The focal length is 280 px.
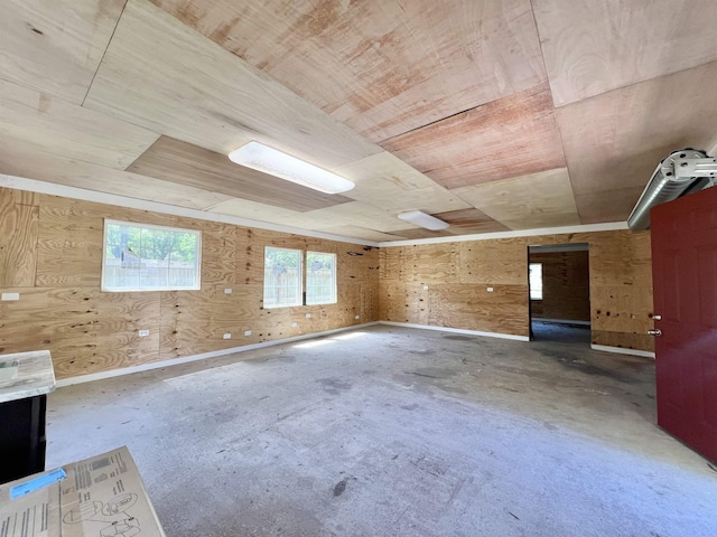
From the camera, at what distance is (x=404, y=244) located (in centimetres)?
838

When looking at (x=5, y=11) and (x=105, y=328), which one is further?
(x=105, y=328)

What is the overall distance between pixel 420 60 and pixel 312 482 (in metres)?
2.63

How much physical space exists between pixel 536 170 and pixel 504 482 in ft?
9.10

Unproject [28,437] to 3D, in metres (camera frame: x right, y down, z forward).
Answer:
(-1.50, 0.77, 1.29)

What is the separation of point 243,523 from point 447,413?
2.02 m

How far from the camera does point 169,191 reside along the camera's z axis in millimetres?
3750

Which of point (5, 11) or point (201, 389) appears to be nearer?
point (5, 11)

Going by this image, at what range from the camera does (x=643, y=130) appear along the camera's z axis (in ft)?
6.95

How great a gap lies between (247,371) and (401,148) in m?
3.66

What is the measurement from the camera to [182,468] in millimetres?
2033

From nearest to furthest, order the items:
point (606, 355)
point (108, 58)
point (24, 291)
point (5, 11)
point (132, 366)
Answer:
point (5, 11) → point (108, 58) → point (24, 291) → point (132, 366) → point (606, 355)

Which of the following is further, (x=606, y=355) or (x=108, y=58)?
(x=606, y=355)

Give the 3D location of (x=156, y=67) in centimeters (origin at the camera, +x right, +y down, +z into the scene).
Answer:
(-110, -109, 154)

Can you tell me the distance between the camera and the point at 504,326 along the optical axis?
6648 mm

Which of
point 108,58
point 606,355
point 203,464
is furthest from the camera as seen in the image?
point 606,355

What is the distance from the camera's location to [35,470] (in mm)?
1326

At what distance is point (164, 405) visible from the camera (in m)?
3.02

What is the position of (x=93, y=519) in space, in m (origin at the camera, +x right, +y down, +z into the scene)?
(-0.61, 0.58, 0.66)

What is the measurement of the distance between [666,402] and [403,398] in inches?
92.9

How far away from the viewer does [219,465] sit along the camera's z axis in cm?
206

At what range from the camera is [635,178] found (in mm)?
3123

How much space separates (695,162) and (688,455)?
225 centimetres
